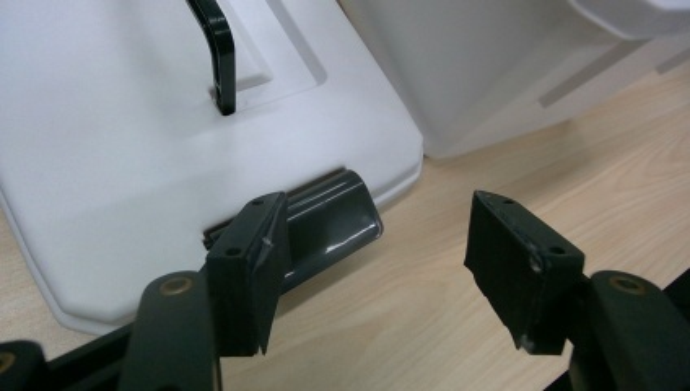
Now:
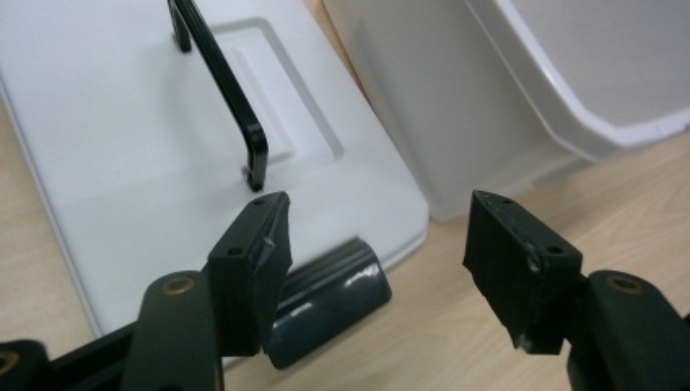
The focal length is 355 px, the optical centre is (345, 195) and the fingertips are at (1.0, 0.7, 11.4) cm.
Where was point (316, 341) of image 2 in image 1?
[299, 279]
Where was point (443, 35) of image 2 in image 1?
out of view
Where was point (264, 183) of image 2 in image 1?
[236, 106]
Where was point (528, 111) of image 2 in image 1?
out of view
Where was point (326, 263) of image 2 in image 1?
[309, 192]
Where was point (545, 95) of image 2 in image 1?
out of view
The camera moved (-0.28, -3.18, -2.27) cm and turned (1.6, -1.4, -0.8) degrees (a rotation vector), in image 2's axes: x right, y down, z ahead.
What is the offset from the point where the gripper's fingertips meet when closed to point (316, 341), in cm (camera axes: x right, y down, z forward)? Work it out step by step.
In image 1: (299, 279)
Lens distortion: small
Corrected for the turn = (299, 279) rotated by (-1.6, 1.4, 0.8) degrees = (306, 289)
Disparity in y = 289 - 341 = -52 px
Pixels from centre = 289 - 195 = 94 px
Depth = (focal length × move down - pixels from centre × move ahead) / disparity = (355 × (-3.18) - 94 × (-2.27)) / (-52) = (-1128.9 - (-213.38)) / (-52) = -915.52 / (-52) = 17.6 cm
Right of the camera = (x - centre x) × depth / focal length = (316 - 345) × 17.6 / 355 = -1.4 cm
Down from the camera = (y - centre y) × depth / focal length = (341 - 195) × 17.6 / 355 = 7.2 cm
Offset = (right, down, depth) - fingertips = (-1.4, 7.2, 17.6) - (1.0, 0.7, 11.4) = (-2.4, 6.5, 6.2) cm
Between the fingers? no
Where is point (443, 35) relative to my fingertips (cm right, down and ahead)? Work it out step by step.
In image 1: out of view, so can't triangulate
Depth by eye ≈ 17.2 cm
Right of the camera ≈ 4.8 cm
Down from the camera ≈ -7.9 cm
Offset = (right, down, depth) - fingertips = (4.8, -7.9, 17.2) - (1.0, 0.7, 11.4) = (3.8, -8.6, 5.8) cm
Between the fingers? no
